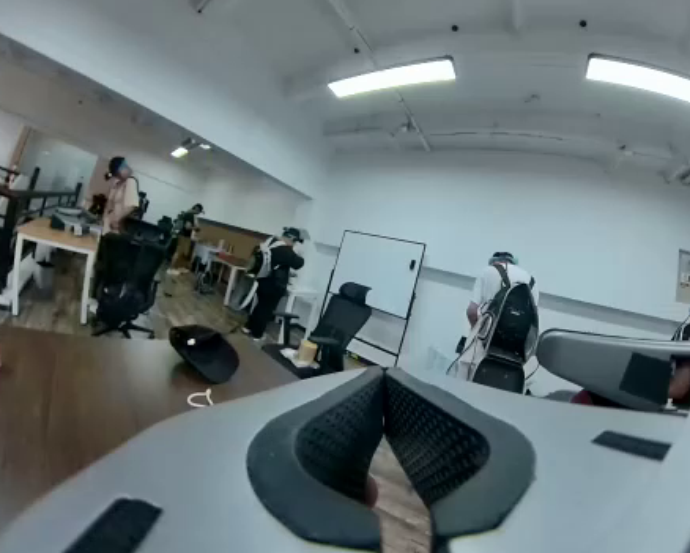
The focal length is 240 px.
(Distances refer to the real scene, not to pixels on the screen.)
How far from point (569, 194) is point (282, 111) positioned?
144.51 inches

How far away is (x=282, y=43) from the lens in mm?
1927

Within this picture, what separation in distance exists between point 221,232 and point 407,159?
15.627 feet

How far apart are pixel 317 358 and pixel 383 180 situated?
246.9 centimetres

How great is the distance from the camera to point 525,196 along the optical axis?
6.739 feet

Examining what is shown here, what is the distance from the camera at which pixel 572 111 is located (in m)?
1.34

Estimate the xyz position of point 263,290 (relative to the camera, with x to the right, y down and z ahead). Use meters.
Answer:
(-0.991, 0.180, 2.888)

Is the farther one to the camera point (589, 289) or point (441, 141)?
point (441, 141)

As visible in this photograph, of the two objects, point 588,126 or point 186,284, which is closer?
point 588,126

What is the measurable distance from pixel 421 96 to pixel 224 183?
544.6 cm

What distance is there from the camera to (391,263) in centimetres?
275.6

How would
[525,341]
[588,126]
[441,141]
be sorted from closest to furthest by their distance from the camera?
1. [525,341]
2. [588,126]
3. [441,141]

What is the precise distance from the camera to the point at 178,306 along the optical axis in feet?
10.19

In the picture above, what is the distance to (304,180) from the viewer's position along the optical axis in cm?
339.5

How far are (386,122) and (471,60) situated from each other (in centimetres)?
139.0

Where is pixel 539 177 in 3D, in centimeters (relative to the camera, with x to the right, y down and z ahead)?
(213.6, -107.7, 195.3)

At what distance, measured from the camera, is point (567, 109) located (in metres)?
1.35

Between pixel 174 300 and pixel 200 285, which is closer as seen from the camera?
pixel 174 300

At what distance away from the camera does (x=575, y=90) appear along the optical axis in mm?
1125

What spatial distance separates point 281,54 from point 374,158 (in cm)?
188.1

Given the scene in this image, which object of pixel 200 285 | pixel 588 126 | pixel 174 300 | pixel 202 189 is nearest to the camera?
pixel 588 126

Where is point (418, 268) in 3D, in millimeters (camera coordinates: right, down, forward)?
(813, -81, 2554)

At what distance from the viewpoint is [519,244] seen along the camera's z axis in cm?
208.6
